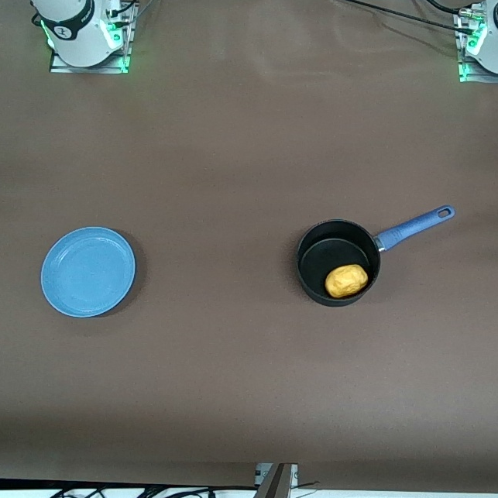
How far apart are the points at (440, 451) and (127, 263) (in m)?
0.743
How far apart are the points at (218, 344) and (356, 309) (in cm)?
29.8
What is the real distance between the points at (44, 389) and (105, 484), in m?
0.225
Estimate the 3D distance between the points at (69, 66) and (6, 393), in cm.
78.4
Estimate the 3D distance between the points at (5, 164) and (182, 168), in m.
0.414
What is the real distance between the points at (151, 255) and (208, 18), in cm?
64.7
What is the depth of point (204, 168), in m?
1.175
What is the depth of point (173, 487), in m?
0.958
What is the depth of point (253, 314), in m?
1.061
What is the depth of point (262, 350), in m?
1.037
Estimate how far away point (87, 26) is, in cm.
117.5
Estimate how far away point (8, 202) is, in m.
1.142
